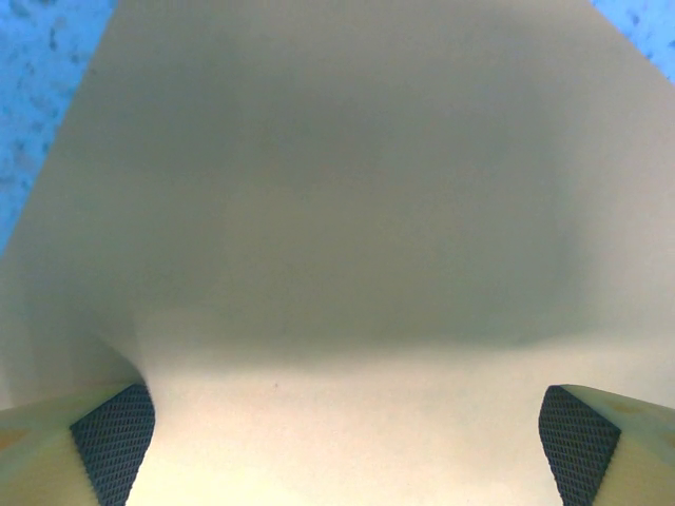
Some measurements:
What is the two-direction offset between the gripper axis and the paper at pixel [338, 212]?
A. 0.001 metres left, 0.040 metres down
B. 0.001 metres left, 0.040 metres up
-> B
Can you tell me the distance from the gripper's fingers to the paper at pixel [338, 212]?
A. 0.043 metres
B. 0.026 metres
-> A
